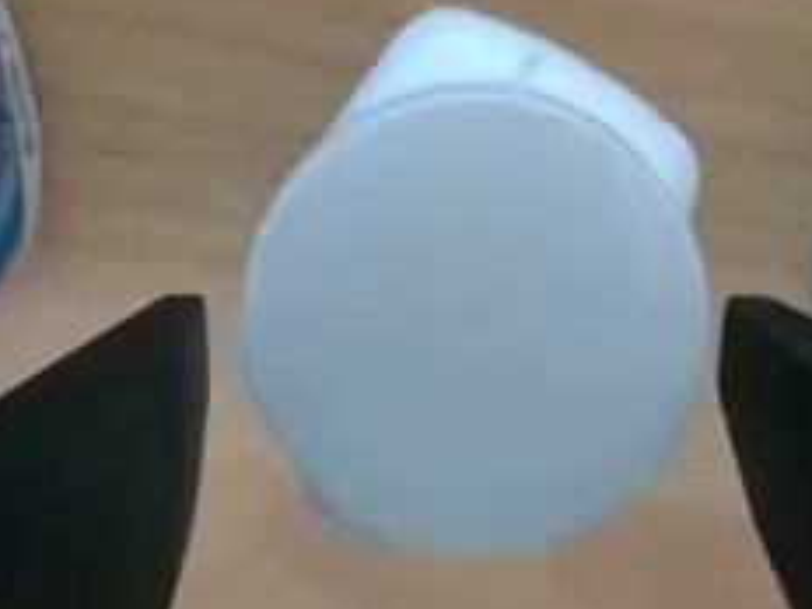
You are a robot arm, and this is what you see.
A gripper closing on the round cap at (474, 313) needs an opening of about 0.036m.
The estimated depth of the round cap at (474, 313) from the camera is 0.089m.
